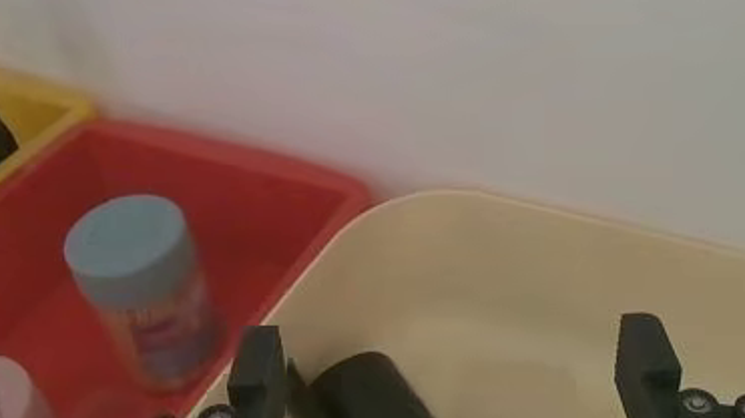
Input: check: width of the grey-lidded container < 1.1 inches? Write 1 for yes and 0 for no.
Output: 0
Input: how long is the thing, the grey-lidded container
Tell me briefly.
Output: I'd put the grey-lidded container at 3.5 inches.
